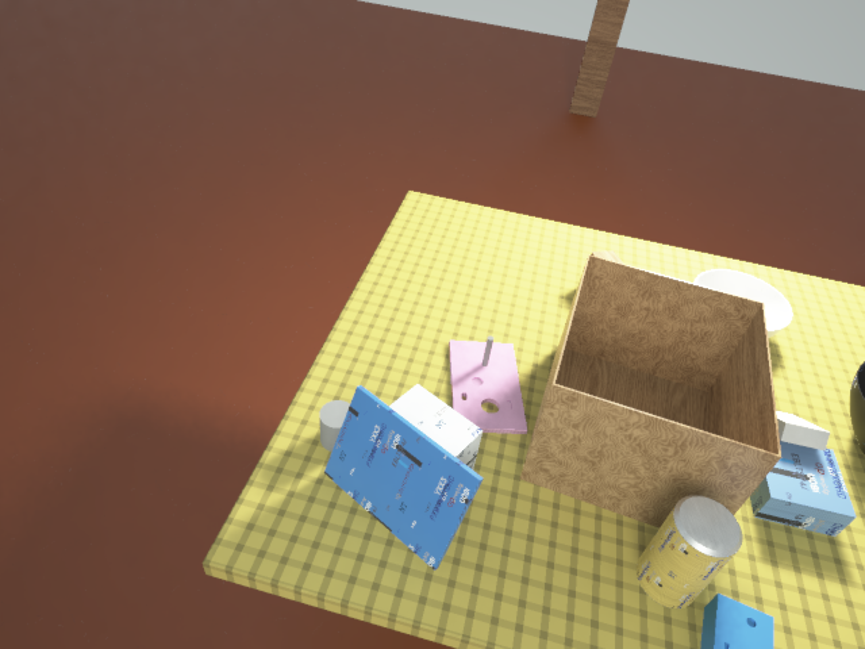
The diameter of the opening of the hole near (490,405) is 26 mm.
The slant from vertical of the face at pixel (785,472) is 90 degrees.
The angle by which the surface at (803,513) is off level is 89 degrees.
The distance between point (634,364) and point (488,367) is 223 mm.
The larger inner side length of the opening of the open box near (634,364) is 254 mm.
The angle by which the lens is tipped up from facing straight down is 48 degrees.
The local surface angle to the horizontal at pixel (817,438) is 53 degrees.
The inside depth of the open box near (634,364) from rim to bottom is 172 mm.
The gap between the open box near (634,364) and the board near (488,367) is 8 mm.
